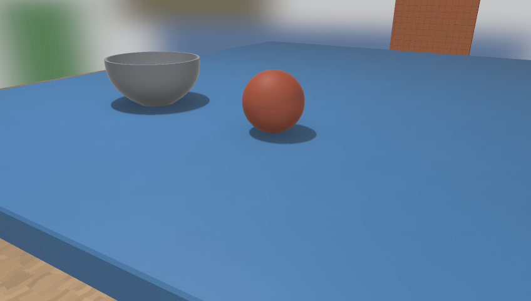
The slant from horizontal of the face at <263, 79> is 37 deg.
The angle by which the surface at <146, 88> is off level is 66 deg.
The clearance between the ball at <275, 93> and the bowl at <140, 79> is 10.3 centimeters.
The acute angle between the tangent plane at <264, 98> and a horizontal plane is 73 deg.
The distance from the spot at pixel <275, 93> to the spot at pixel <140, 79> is 18.2 centimeters.
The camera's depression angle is 22 deg.
